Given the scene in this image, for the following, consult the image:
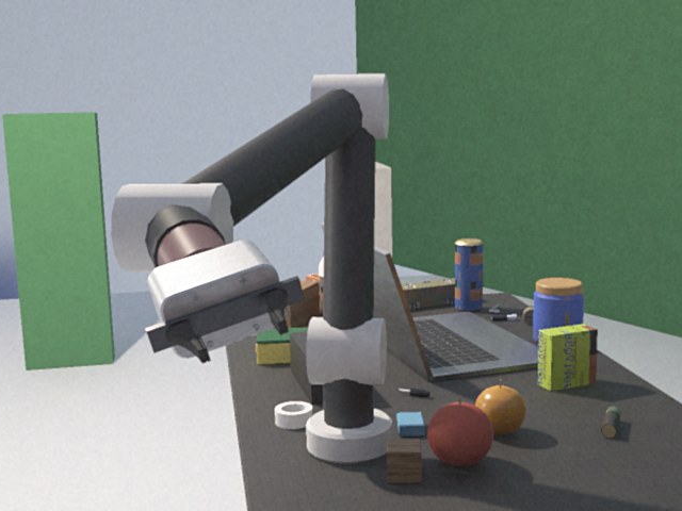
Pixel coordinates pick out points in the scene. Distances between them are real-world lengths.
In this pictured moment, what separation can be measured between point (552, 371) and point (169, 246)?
711 millimetres

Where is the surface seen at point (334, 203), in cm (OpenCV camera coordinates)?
(-0.8, -6.0, 104.4)

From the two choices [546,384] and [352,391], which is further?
[546,384]

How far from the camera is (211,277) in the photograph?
623mm

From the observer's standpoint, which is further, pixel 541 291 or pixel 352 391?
pixel 541 291

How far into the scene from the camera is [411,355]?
133.0 cm

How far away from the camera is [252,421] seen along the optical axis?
117.4 cm

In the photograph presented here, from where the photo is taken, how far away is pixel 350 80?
104.8 cm

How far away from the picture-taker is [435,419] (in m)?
1.004

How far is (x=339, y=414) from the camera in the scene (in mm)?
1041

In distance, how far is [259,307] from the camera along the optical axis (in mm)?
629

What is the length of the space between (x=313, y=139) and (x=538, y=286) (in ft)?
2.129

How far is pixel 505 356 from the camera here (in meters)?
1.379

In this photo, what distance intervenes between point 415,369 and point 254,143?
0.569 m

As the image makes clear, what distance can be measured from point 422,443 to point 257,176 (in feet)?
1.363

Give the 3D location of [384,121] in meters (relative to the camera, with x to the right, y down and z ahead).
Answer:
(0.050, -0.156, 1.049)

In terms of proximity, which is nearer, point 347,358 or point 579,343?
point 347,358

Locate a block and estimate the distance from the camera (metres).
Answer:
[404, 461], 0.967 metres

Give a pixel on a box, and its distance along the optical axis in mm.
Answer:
[567, 357], 1249 mm

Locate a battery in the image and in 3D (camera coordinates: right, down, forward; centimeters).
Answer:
[611,422], at (32.8, 20.3, 108.0)
